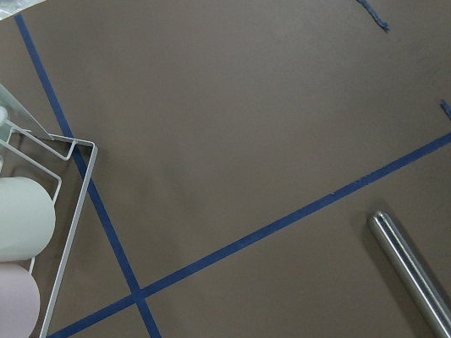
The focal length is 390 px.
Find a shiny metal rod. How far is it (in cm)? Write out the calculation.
Position in the image: (431, 303)
Opposite edges: (407, 288), (428, 275)
Apparent size = sqrt((428 - 407)**2 + (288 - 275)**2) = 25 px
True size ~ 2.3 cm
Distance from the camera = focal length * true size / apparent size = 390 * 2.3 / 25 = 35.9 cm
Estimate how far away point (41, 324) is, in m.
0.400
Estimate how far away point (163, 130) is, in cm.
45.5
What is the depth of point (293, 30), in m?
0.481
